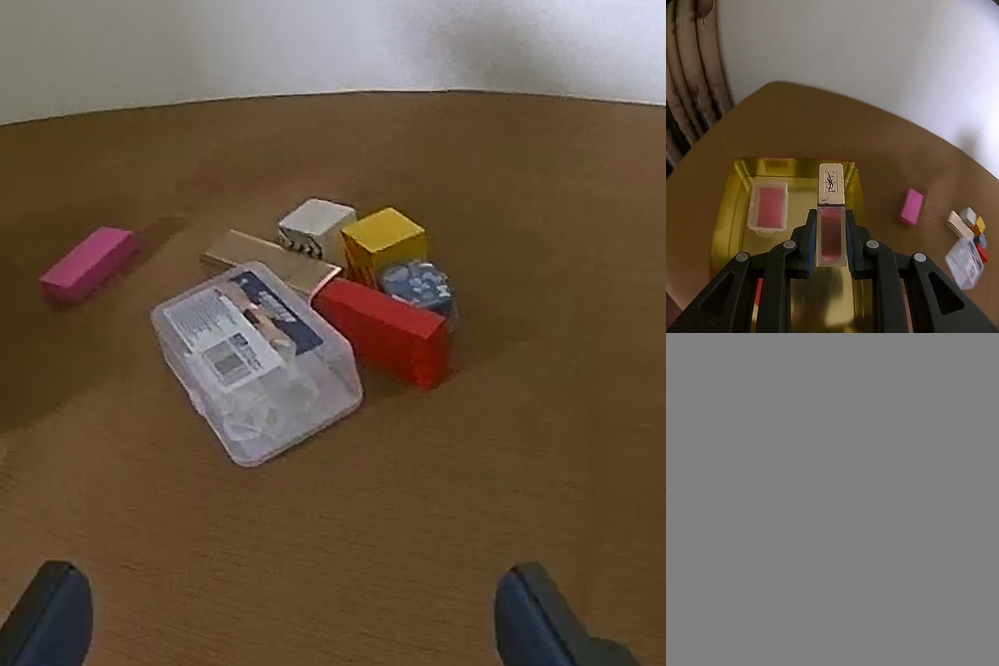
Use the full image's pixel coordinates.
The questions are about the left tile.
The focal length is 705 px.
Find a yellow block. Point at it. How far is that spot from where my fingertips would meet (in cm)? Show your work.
Where the fingertips would meet: at (307, 567), depth ≈ 12.9 cm
Yellow block: at (386, 243), depth ≈ 33.9 cm
Forward = object depth − fingertip depth = 33.9 − 12.9 = 21.0 cm
Right of the fingertips ≈ 4.0 cm
Down from the fingertips ≈ -10.0 cm
Straight-line distance = √(forward² + right² + down²) = √(21.0² + 4.0² + (-10.0)²) = 23.6 cm
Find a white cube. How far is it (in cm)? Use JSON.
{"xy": [317, 228], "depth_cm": 36.1}
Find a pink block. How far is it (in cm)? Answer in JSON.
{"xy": [90, 266], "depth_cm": 41.6}
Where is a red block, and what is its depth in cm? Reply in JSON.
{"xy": [383, 334], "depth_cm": 30.6}
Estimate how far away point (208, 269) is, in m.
0.407
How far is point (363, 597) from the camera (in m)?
0.237
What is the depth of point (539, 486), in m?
0.256
